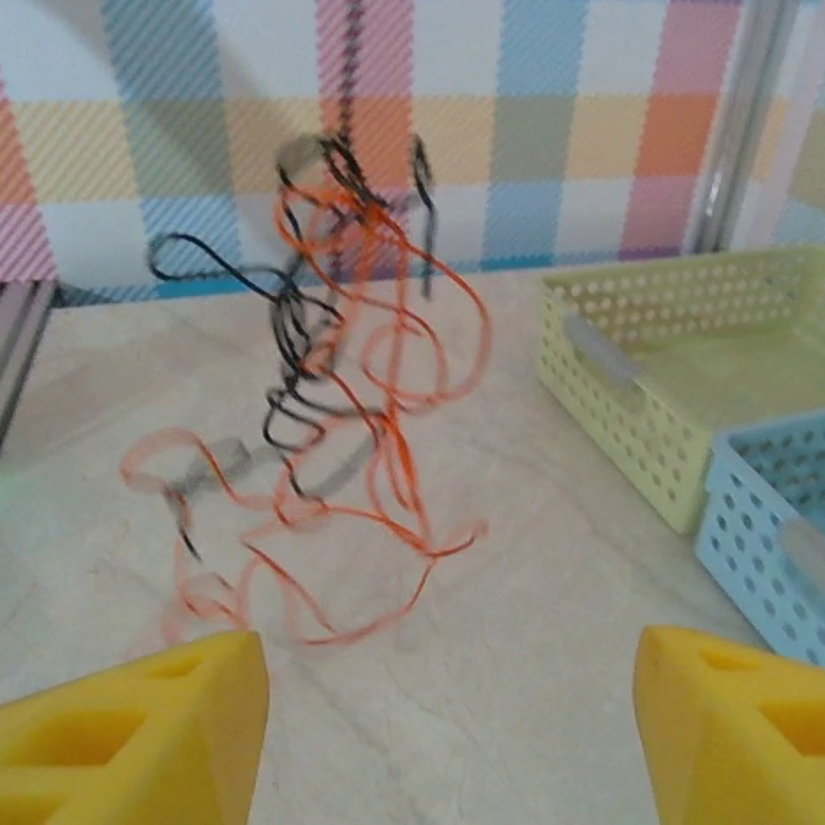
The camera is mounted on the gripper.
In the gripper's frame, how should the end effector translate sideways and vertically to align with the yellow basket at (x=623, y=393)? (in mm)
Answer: 111 mm to the right, 110 mm down
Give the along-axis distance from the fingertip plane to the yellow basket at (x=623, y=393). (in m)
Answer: roughly 0.317 m
